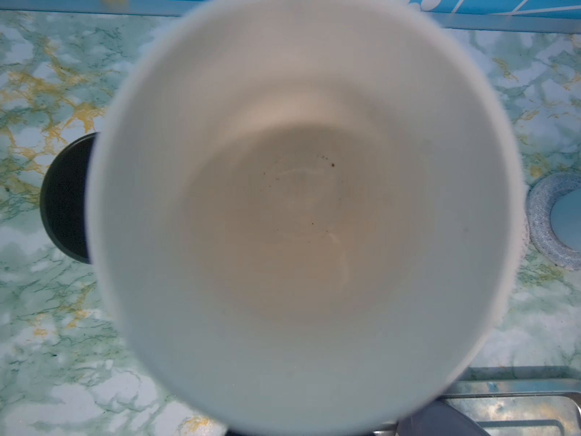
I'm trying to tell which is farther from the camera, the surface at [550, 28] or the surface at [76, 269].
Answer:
The surface at [550, 28].
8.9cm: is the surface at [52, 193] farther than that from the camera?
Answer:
Yep.
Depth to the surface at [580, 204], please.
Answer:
Around 24.0cm.
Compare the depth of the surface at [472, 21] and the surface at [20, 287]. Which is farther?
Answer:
The surface at [472, 21].
